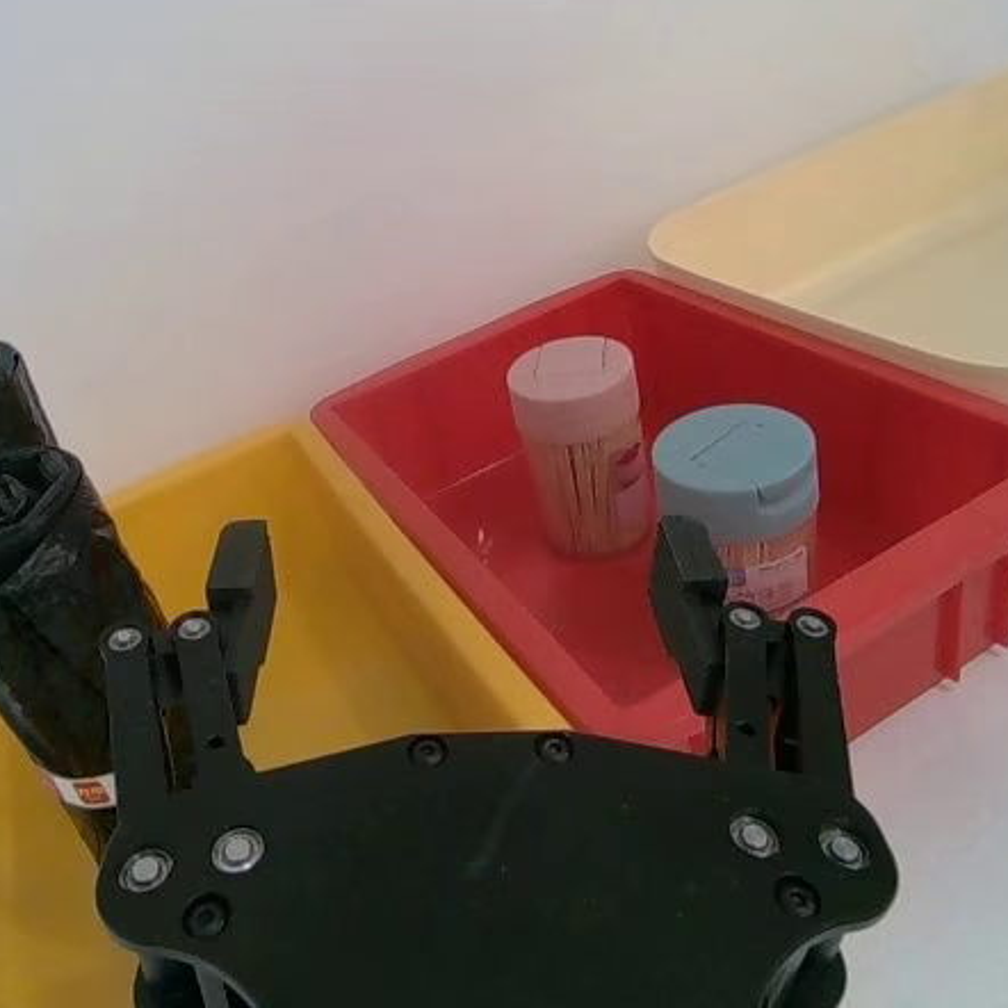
**Question:** Judging by the image, how wide do you think the pink-lidded jar @ (575, 386) is? Use inches. Roughly is fine.
**Answer:** 2 inches

**Question:** What is the true length of the pink-lidded jar @ (575, 386), not its size in pixels? Use inches. Roughly is fine.
**Answer:** 4 inches

**Question:** At what distance from the camera does the pink-lidded jar @ (575, 386) appear? Use inches. Roughly is fine.
**Answer:** 13 inches

